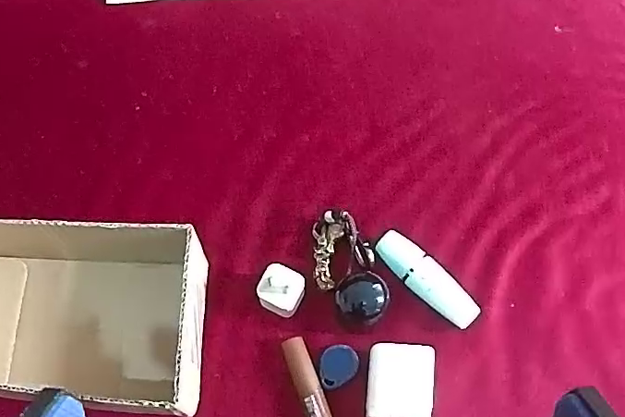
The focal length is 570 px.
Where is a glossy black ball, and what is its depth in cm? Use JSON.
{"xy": [361, 298], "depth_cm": 37.9}
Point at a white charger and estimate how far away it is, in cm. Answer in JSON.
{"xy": [402, 369], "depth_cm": 36.8}
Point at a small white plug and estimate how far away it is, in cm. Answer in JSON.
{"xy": [284, 286], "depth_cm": 38.2}
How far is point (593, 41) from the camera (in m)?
0.512
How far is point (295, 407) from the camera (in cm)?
38.1
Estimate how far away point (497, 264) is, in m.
0.424
